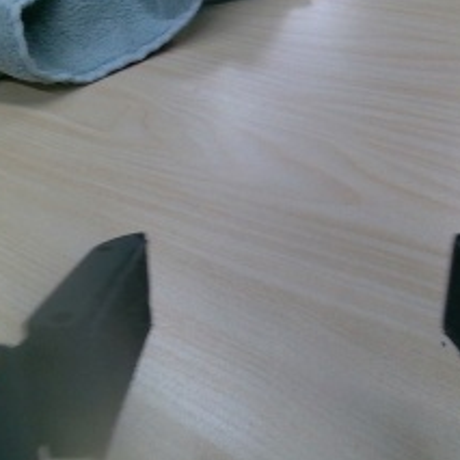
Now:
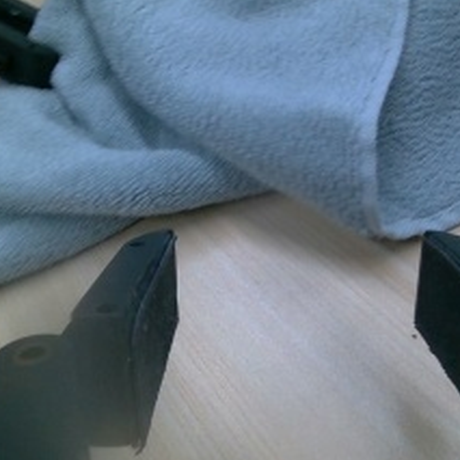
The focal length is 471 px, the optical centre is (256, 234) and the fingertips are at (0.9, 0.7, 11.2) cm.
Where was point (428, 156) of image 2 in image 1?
[89, 46]
